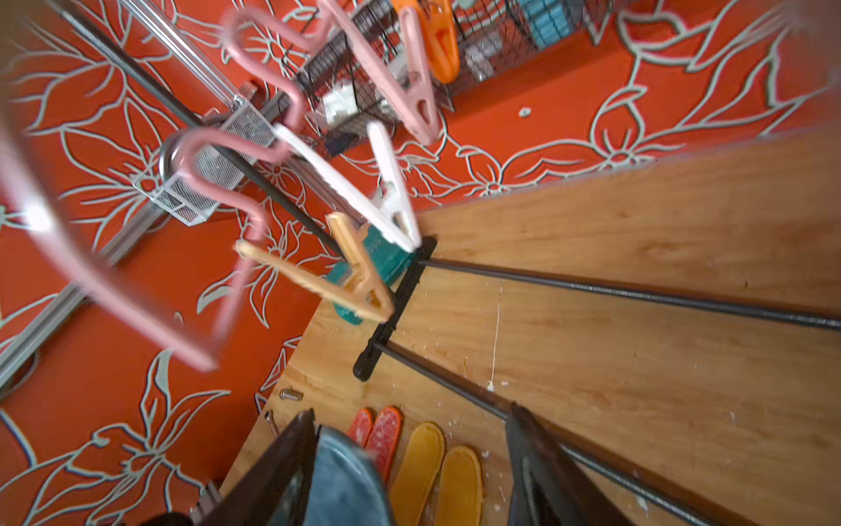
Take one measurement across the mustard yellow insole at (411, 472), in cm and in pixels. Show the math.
Actual size ≈ 5.4 cm
Opposite edges: (399, 468), (434, 481)
Size in the image = √((434 − 399)² + (481 − 468)²) = 37 px
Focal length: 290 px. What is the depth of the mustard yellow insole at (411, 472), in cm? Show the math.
Depth = focal length × actual size ÷ size in the image = 290 × 5.4 ÷ 37 = 42.3 cm
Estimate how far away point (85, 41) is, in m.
0.575
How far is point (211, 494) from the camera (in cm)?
66.1
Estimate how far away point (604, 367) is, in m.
0.345
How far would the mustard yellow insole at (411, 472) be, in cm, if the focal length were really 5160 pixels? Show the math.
Depth = focal length × actual size ÷ size in the image = 5160 × 5.4 ÷ 37 = 753.1 cm
